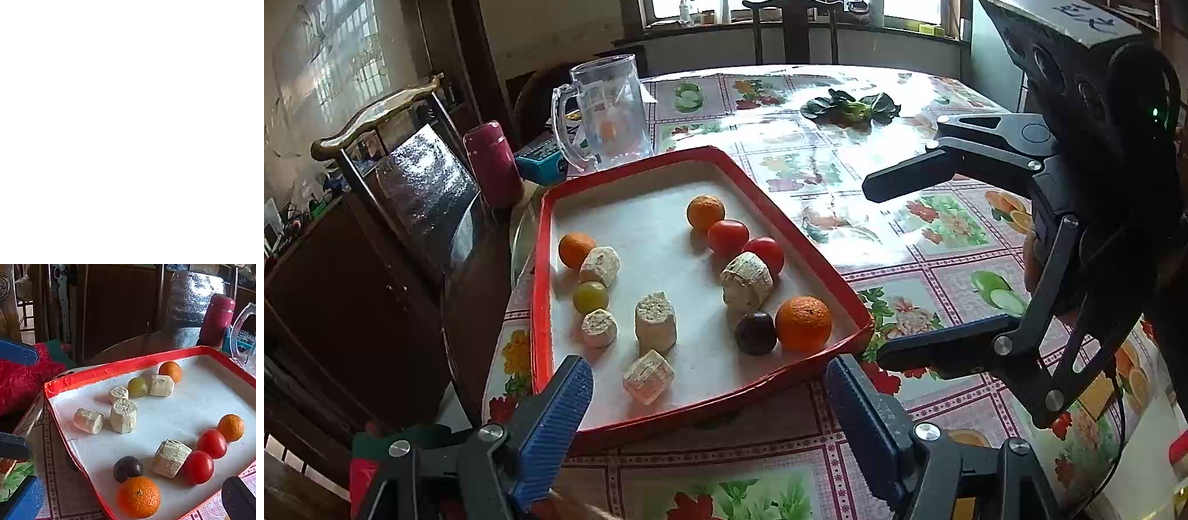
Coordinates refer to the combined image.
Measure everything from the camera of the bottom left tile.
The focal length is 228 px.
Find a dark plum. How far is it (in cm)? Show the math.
Location: (128, 468)
Edge pixels: (112, 473), (141, 463)
Span in pixels = sqrt((141 - 112)**2 + (473 - 463)**2) = 31 px
True span ~ 2.8 cm
Depth = focal length * true span / span in pixels = 228 * 2.8 / 31 = 20.6 cm
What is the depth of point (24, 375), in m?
0.61
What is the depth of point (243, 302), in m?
1.27
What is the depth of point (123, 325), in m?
1.22
